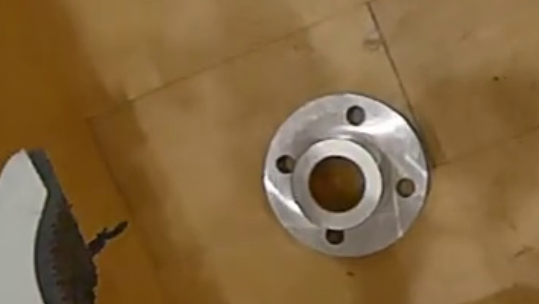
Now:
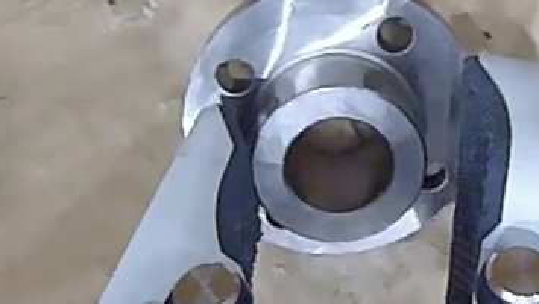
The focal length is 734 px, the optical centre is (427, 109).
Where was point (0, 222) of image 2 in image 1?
[218, 177]
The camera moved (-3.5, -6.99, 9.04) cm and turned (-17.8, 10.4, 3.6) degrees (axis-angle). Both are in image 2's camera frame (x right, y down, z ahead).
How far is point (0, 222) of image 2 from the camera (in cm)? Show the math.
In image 1: (218, 177)
Lens distortion: too large to triangulate
Depth ≈ 14.5 cm
